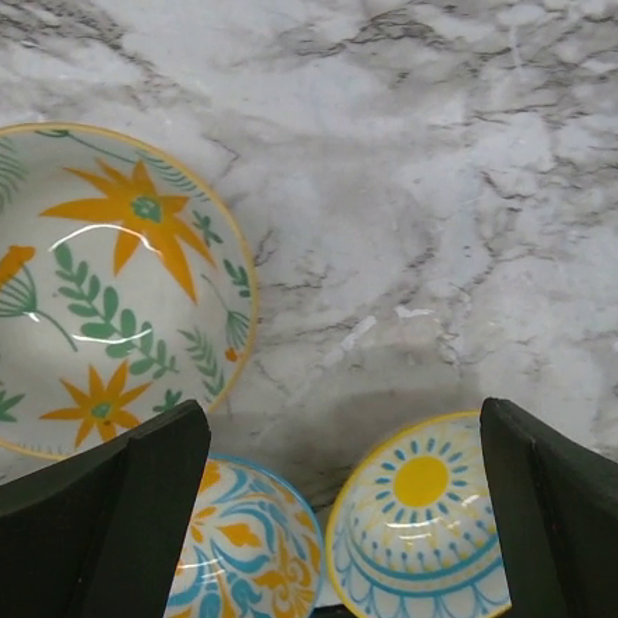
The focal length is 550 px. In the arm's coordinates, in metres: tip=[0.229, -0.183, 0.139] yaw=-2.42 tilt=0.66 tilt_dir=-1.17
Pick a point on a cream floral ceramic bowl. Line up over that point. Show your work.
Cream floral ceramic bowl: at (87, 283)
Where the gripper would land: (291, 317)
Error right in the picture: about -0.087 m
Error up in the picture: about 0.022 m
Picture right, in the arm's axes = (cos(yaw), sin(yaw)) = (cos(-2.42), sin(-2.42)) = (-0.751, -0.661)
Picture up, in the arm's axes = (-sin(yaw), cos(yaw)) = (0.661, -0.751)
Move = error right * picture right + error up * picture up = -0.087 * (-0.751, -0.661) + 0.022 * (0.661, -0.751) = (0.080, 0.041) m
Goal = tip + move = (0.229, -0.183) + (0.080, 0.041) = (0.309, -0.142) m
Length of the move = sqrt(0.080^2 + 0.041^2) = 0.090 m
Lined up before moving (within 0.02 m)? 0.090 >= 0.02, so no
